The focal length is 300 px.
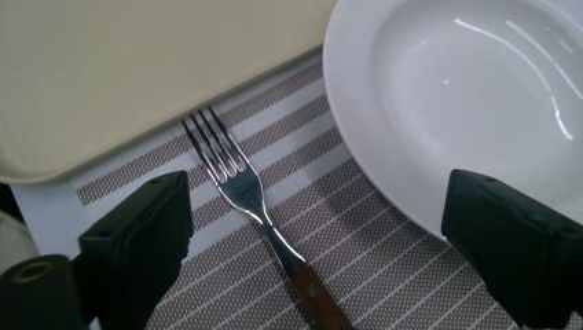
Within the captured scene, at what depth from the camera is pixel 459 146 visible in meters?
0.191

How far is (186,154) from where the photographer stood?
0.180m

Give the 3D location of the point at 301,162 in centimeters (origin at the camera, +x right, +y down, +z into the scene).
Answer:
(0.7, -0.1, 18.5)

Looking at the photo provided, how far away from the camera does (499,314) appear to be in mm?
169

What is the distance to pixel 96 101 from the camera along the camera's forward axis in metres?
0.184

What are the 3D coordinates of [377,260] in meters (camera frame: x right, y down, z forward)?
(0.050, 0.055, 0.172)

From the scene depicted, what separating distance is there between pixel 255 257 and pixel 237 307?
0.027 m

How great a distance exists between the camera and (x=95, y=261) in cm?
6.0

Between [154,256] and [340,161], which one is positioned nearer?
[154,256]

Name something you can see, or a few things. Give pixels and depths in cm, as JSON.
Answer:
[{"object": "plate", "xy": [440, 103], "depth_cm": 19.9}, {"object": "striped placemat", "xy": [358, 233], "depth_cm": 17.6}, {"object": "fork", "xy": [241, 182], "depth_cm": 17.7}, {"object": "beige tray", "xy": [138, 68], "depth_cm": 19.3}]

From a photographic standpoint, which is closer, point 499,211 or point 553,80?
point 499,211

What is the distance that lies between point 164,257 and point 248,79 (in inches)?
5.39

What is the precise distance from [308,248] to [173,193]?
0.354ft

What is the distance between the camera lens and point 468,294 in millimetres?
171

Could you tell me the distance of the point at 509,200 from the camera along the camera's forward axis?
7.2 cm

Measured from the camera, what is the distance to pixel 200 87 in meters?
0.193

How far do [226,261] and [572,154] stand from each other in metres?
0.219

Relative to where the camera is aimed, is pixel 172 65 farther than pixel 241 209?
Yes
